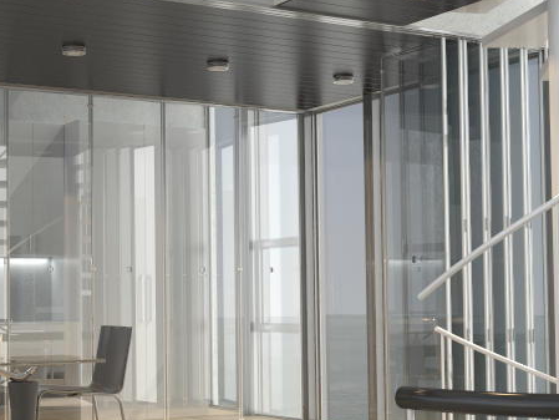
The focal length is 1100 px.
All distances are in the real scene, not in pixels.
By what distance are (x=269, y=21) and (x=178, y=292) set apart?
3025mm

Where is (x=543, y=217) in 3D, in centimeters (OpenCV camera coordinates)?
(169, 5, 729)

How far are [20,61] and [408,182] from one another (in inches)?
106

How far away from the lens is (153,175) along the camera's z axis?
28.8 feet

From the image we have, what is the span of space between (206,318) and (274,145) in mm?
1617

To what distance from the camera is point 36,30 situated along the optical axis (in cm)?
652

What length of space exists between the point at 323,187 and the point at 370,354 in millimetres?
1582

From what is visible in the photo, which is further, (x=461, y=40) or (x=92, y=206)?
(x=92, y=206)

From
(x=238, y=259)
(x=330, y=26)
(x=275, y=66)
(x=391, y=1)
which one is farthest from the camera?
(x=238, y=259)

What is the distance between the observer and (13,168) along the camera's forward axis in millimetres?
8122

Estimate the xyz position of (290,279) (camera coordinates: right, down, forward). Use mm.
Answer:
(92, 597, 9458)

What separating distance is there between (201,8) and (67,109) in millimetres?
2553

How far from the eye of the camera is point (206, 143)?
9.06 m

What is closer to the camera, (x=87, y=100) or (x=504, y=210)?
(x=504, y=210)

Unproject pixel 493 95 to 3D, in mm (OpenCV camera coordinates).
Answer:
(1352, -724, 7201)

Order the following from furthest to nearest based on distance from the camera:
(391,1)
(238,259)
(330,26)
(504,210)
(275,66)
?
(238,259) → (275,66) → (504,210) → (330,26) → (391,1)

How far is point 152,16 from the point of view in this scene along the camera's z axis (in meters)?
6.29

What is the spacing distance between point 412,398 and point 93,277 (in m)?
4.10

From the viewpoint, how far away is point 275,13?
6240 mm

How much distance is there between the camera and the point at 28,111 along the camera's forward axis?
821 centimetres

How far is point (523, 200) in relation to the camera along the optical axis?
283 inches

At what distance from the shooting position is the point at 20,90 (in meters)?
8.20
